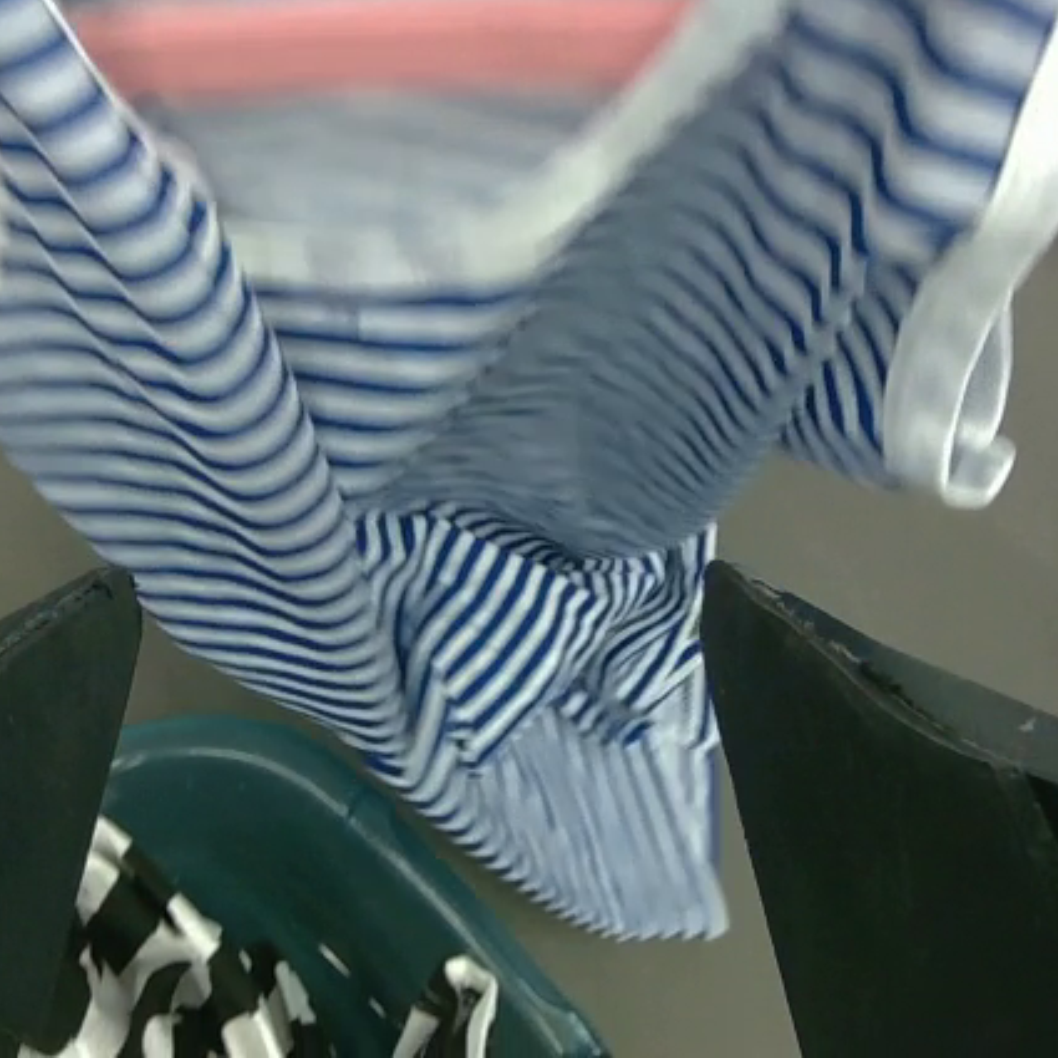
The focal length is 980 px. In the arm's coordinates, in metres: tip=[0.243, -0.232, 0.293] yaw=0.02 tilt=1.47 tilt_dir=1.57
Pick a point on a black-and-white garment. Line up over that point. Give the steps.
Black-and-white garment: at (160, 989)
Going straight down, the gripper lands at: (345, 871)
Offset right in the picture ≈ -0.054 m
Offset up in the picture ≈ -0.037 m
Picture right, in the arm's axes = (cos(yaw), sin(yaw)) = (cos(0.02), sin(0.02)) = (1.000, 0.020)
Picture up, in the arm's axes = (-sin(yaw), cos(yaw)) = (-0.020, 1.000)
Move = offset right × picture right + offset up × picture up = -0.054 × (1.000, 0.020) + (-0.037) × (-0.020, 1.000) = (-0.053, -0.038) m
Goal = tip + move = (0.243, -0.232) + (-0.053, -0.038) = (0.190, -0.270) m
Distance to move = √((-0.053)² + (-0.038)²) = 0.065 m
Already lined up (within 0.02 m)? 0.065 ≥ 0.02, so no
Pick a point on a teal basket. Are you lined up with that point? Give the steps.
Teal basket: at (282, 845)
Going straight down, the gripper lands at: (345, 871)
Offset right in the picture ≈ -0.022 m
Offset up in the picture ≈ 0.009 m
Picture right, in the arm's axes = (cos(yaw), sin(yaw)) = (cos(0.02), sin(0.02)) = (1.000, 0.020)
Picture up, in the arm's axes = (-sin(yaw), cos(yaw)) = (-0.020, 1.000)
Move = offset right × picture right + offset up × picture up = -0.022 × (1.000, 0.020) + 0.009 × (-0.020, 1.000) = (-0.022, 0.009) m
Goal = tip + move = (0.243, -0.232) + (-0.022, 0.009) = (0.221, -0.223) m
Distance to move = √((-0.022)² + 0.009²) = 0.024 m
Lined up (within 0.02 m)? 0.024 ≥ 0.02, so no
